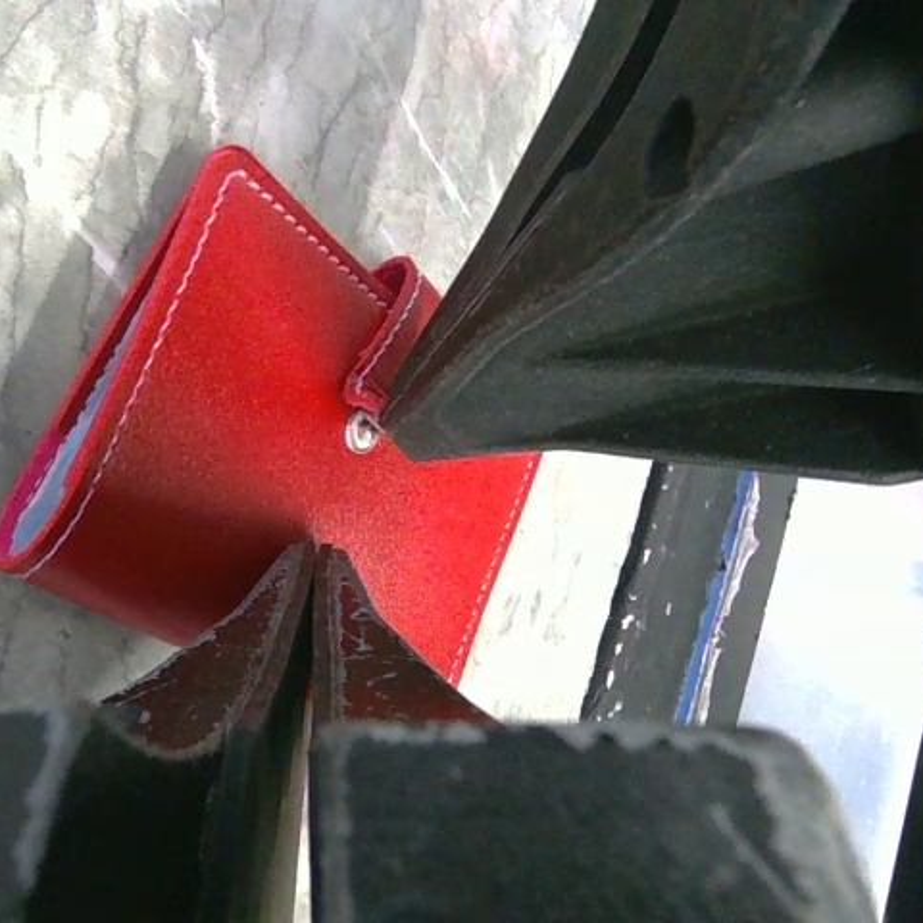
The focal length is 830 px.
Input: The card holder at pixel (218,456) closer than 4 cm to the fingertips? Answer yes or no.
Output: yes
